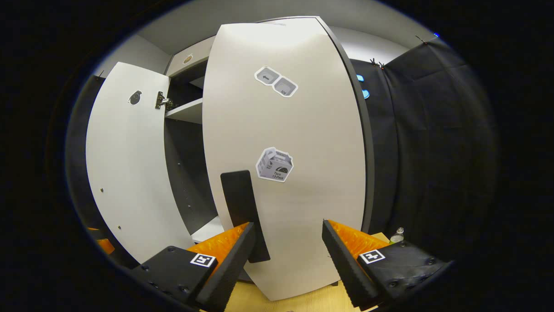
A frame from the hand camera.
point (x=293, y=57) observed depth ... 0.23 meters
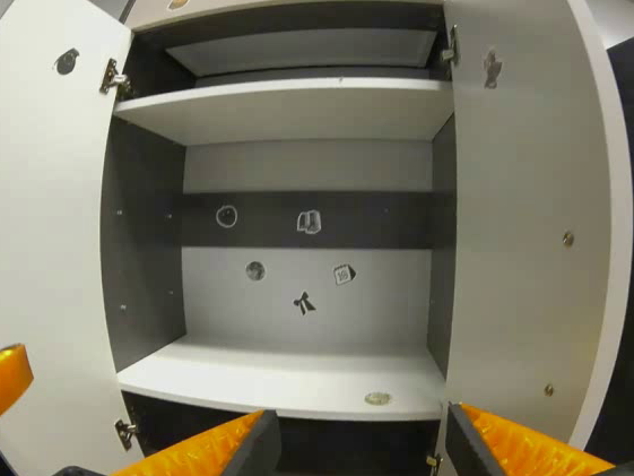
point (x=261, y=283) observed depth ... 0.72 meters
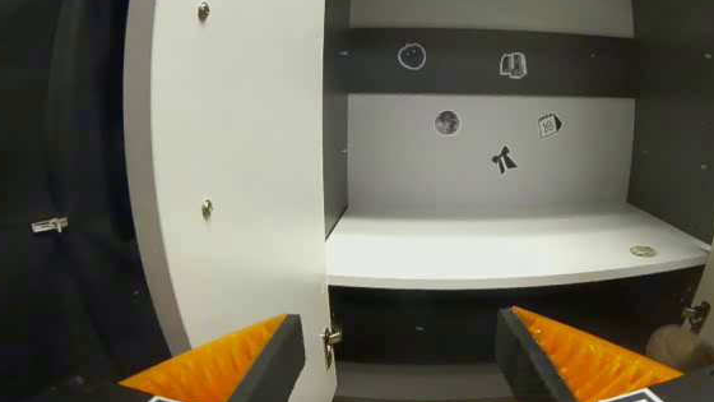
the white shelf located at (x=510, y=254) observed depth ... 0.46 meters
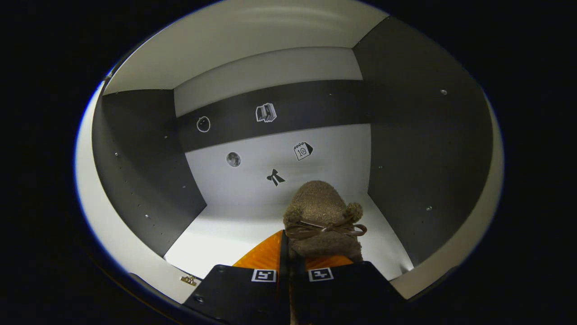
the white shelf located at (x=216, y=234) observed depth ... 0.28 meters
